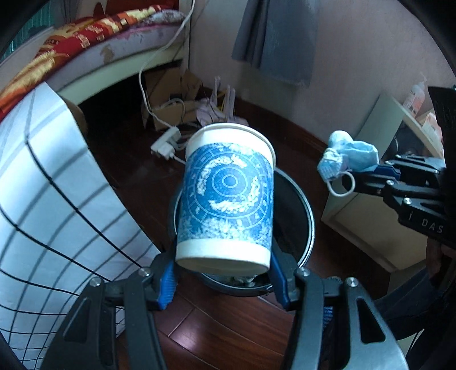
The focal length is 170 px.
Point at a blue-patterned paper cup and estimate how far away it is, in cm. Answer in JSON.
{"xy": [225, 221], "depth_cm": 7.9}
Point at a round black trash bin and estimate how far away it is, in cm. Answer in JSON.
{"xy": [293, 226], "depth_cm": 31.9}
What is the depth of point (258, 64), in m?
0.489
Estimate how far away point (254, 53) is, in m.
0.463
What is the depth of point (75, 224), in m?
0.109
